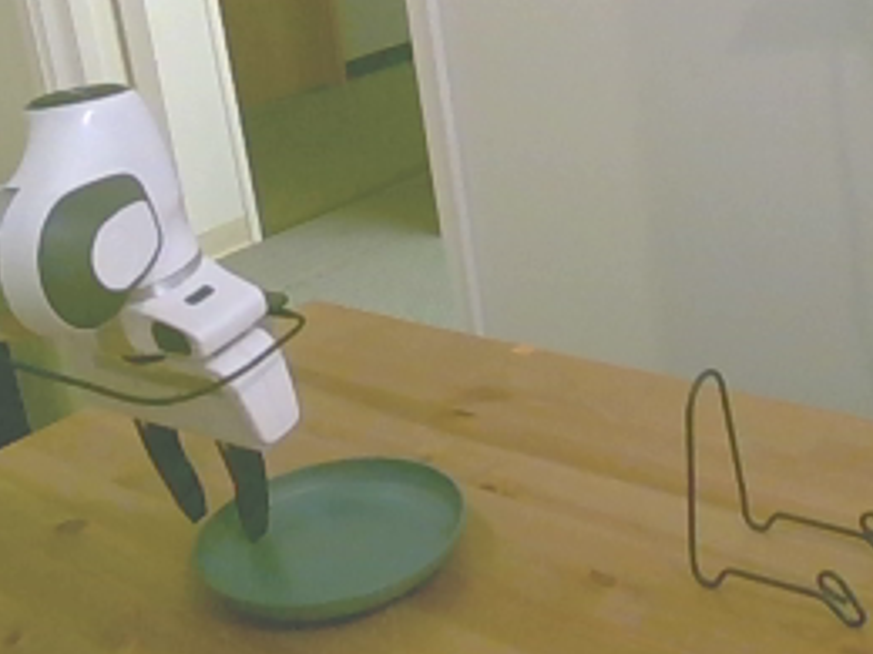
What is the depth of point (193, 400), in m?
0.91
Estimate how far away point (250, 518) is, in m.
0.95
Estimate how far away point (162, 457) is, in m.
0.98
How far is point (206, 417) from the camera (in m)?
0.91
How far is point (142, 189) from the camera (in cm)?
82.4
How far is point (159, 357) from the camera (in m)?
0.90
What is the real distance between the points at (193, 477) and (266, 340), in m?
0.18
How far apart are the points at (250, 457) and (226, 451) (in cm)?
1.7
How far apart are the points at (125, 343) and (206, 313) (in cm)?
6.4
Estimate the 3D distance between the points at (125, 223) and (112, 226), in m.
0.01
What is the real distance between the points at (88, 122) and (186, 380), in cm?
19.8
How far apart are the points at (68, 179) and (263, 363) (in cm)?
18.0
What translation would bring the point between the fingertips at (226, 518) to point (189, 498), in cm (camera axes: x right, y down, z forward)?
-3.1, -1.1, 1.4
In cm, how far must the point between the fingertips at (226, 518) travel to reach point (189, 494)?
3.7
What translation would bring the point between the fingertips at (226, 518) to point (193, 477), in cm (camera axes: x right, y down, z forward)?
-2.9, -2.6, 1.6
